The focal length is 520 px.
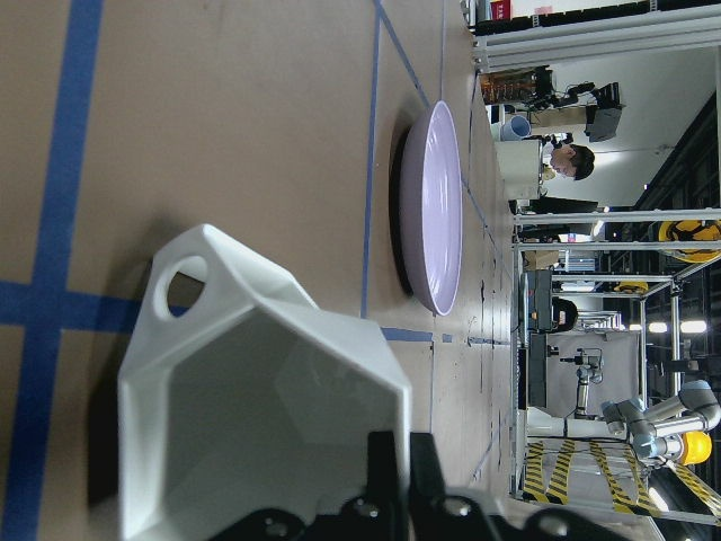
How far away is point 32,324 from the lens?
0.408 ft

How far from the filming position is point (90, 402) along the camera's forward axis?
0.461ft

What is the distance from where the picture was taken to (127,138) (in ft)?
0.503

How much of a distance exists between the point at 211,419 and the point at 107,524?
0.040m

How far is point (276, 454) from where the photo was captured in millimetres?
174

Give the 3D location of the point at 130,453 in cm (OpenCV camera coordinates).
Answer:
(-6.6, 5.1, 14.5)

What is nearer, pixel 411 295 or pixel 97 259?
pixel 97 259

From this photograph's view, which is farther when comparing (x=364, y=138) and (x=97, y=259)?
(x=364, y=138)

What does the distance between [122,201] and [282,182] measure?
0.100m

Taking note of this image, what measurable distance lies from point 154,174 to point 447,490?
0.126 meters

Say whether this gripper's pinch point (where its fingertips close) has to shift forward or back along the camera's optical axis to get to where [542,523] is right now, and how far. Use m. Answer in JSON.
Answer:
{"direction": "back", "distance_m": 0.056}

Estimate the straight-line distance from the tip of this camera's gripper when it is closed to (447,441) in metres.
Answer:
0.535

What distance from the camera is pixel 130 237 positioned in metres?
0.154

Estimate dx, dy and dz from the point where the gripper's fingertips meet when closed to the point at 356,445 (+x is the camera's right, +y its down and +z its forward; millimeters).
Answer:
(-15, -1, 9)

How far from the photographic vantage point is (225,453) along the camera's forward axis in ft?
0.567

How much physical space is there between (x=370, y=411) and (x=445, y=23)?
0.593 meters

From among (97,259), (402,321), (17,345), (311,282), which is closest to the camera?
(17,345)

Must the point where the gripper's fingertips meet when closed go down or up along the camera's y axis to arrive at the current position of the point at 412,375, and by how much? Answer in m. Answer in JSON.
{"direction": "down", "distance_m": 0.041}

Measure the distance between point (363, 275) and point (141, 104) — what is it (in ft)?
0.700

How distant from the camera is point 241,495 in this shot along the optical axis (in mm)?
167

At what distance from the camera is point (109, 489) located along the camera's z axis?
14.7cm

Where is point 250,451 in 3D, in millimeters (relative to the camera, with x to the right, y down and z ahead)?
(-38, 61, 174)

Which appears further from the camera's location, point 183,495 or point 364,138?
point 364,138

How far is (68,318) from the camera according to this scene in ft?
0.439

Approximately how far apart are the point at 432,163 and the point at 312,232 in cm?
28.1

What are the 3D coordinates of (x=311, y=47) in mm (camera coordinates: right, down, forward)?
(-28, -117, 274)

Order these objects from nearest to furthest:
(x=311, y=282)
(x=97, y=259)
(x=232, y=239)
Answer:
(x=97, y=259), (x=232, y=239), (x=311, y=282)
